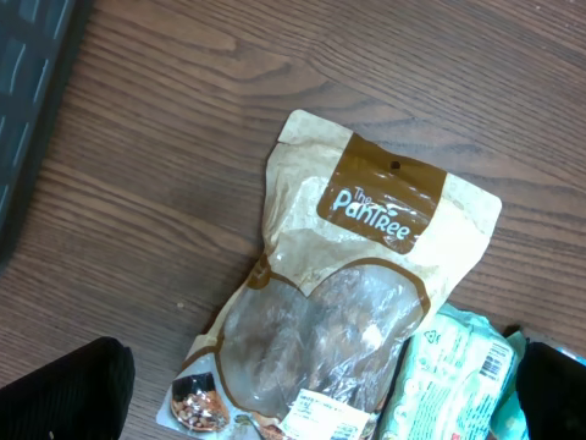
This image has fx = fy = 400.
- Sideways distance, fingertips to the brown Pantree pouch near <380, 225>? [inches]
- 1.5 inches right to line up with the brown Pantree pouch near <380, 225>.
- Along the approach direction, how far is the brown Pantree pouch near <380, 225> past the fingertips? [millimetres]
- 154 millimetres ahead.
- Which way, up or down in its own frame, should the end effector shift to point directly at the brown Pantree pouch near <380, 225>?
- In the end effector's frame, the vertical direction toward the brown Pantree pouch near <380, 225> is down.
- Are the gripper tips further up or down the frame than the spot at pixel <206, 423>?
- In the frame, the gripper tips appear further up.
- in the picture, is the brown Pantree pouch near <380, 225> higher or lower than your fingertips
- In the picture, the brown Pantree pouch near <380, 225> appears higher than the fingertips.
